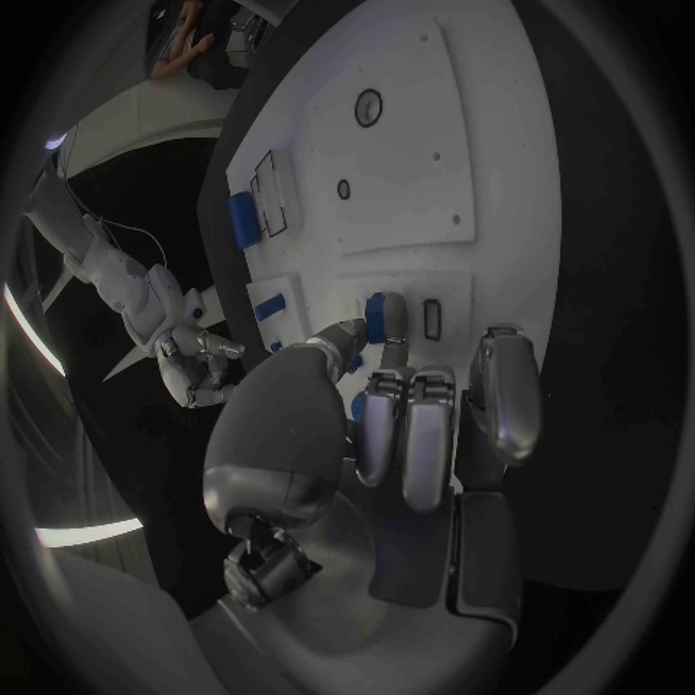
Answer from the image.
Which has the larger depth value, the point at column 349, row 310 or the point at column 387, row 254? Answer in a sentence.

The point at column 349, row 310 sits farther back.

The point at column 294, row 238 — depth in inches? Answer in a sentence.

It's roughly 7.8 in from the lens.

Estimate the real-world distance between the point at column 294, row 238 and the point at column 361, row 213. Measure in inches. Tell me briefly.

~4.0 in

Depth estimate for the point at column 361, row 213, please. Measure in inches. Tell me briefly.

Estimated at 5.0 in.

